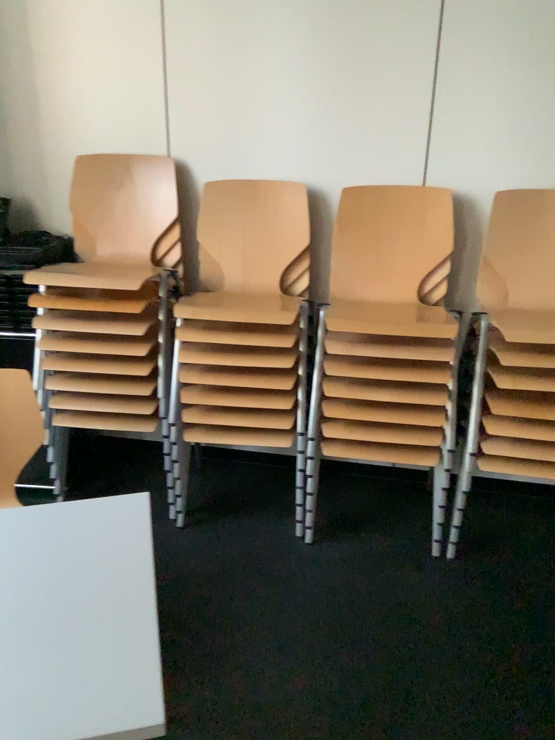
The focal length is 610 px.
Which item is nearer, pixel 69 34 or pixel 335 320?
pixel 335 320

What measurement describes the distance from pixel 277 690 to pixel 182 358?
1.08 m

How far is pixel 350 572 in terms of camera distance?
224cm

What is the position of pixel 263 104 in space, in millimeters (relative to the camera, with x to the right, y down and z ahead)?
(-50, -975, 2322)

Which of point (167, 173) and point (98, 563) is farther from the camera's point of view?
point (167, 173)

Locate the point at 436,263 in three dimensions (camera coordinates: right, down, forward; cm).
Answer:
(60, -37, 231)

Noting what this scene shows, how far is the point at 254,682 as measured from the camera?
5.87 feet

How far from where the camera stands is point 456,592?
2.14 meters

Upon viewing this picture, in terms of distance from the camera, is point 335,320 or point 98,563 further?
point 335,320

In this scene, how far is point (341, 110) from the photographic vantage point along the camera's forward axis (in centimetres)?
228

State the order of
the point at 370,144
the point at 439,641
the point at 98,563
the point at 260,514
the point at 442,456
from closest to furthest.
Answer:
the point at 98,563
the point at 439,641
the point at 442,456
the point at 370,144
the point at 260,514

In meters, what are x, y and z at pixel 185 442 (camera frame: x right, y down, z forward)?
(-0.35, 0.31, 2.35)

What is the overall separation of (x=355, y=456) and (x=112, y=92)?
66.5 inches

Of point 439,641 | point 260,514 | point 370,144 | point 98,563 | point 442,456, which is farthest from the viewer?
point 260,514

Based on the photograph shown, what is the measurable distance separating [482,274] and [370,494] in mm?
1061

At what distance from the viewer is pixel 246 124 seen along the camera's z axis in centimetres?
236

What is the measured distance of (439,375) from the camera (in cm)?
212

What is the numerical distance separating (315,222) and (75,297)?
0.98 metres

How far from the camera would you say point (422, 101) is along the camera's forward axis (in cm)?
221

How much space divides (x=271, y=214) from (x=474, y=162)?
0.77 metres

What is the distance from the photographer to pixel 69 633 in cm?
103

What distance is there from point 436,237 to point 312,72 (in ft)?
2.48

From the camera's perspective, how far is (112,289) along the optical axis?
2.09m
